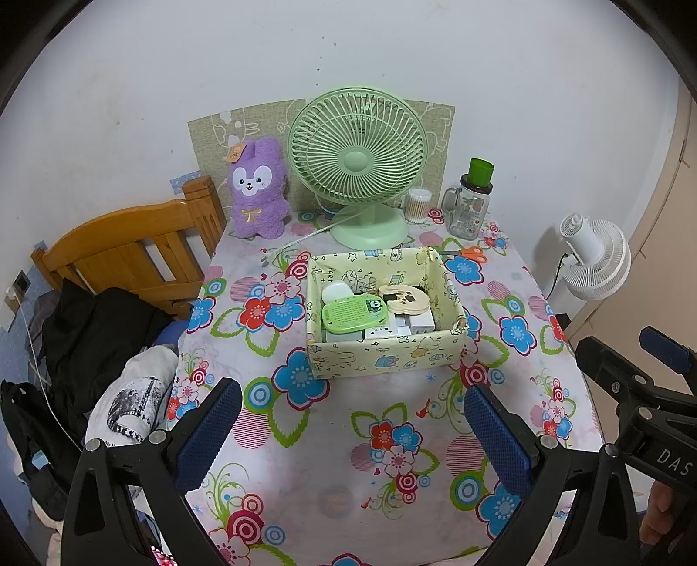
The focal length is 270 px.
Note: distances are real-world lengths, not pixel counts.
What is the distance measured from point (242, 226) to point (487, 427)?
1.923ft

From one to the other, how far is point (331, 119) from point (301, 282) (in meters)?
0.289

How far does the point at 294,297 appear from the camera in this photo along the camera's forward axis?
0.465 m

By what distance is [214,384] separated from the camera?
359 millimetres

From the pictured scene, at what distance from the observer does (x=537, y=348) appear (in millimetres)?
391

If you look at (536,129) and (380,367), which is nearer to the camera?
(380,367)

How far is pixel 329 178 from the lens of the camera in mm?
387

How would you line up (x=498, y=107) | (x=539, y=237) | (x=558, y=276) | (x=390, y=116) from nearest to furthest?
(x=390, y=116)
(x=498, y=107)
(x=558, y=276)
(x=539, y=237)

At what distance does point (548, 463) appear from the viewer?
52mm

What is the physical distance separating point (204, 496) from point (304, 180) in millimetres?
511

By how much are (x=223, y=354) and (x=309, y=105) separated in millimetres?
401

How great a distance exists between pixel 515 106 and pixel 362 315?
0.638 meters

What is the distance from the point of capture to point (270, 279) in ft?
1.621

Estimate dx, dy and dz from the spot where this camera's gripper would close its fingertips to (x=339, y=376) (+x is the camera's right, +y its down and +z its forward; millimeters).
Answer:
(-16, 66, 230)

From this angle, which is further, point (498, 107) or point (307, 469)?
point (498, 107)

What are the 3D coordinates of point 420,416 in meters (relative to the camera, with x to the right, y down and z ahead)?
(0.094, 0.153, 0.333)

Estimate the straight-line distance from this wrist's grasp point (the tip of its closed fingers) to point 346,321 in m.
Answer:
0.231

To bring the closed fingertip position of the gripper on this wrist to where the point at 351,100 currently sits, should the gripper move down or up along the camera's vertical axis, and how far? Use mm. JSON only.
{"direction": "up", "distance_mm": 314}

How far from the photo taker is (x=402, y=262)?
15.95 inches

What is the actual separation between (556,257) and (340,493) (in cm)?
109.6

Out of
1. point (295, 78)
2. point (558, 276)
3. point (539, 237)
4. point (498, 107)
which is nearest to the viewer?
point (295, 78)

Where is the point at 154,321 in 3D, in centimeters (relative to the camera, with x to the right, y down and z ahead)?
(-68.5, 6.1, 74.7)

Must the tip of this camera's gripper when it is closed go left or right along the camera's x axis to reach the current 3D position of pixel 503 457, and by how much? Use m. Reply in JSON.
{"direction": "right", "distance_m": 0.052}

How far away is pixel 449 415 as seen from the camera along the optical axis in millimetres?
330

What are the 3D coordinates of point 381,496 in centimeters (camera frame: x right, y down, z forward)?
(3.7, 23.8, 26.6)

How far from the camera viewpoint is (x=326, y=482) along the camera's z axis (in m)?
0.278
